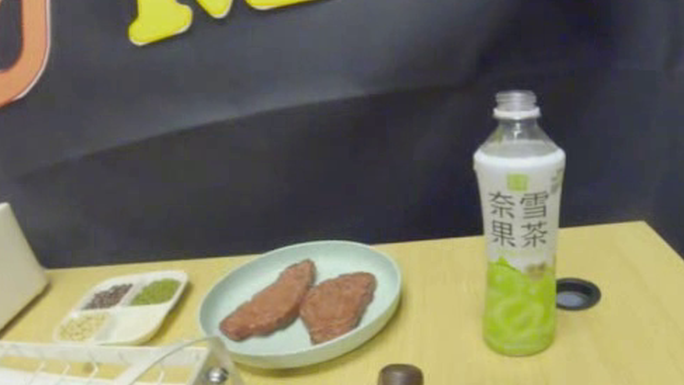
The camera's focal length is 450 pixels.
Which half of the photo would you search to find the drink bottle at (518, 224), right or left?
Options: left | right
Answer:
right
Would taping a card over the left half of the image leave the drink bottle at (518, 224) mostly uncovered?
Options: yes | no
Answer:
yes
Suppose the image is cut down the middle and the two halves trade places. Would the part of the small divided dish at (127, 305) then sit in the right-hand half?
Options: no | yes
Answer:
yes
